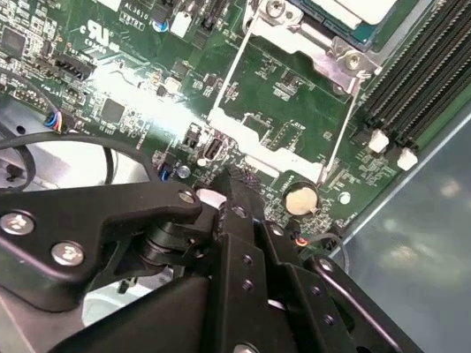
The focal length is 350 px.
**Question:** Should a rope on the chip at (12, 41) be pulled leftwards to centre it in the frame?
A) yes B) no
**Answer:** B

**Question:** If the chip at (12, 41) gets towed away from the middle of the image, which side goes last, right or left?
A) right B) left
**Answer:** A

